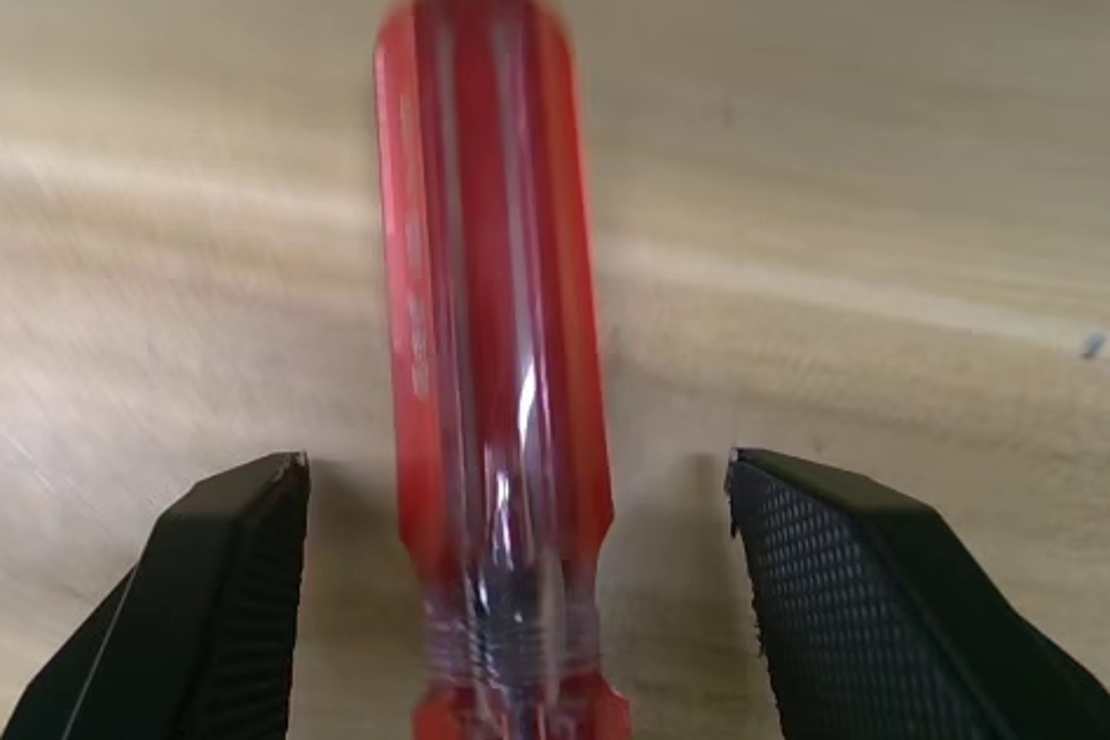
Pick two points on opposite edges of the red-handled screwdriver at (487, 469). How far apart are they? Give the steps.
Physical size ≈ 2.2 cm
Edge pixels: (400, 475), (608, 461)
Apparent size = √((608 − 400)² + (475 − 461)²) = 208 px
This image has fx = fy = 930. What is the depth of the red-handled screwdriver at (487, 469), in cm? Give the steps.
Distance from the camera = focal length × physical size / apparent size = 930 × 2.2 / 208 = 9.8 cm
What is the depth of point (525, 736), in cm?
9.1
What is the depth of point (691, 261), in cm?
11.6
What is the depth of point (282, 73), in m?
0.117
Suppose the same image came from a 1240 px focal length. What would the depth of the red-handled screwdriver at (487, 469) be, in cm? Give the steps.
Distance from the camera = focal length × physical size / apparent size = 1240 × 2.2 / 208 = 13.1 cm
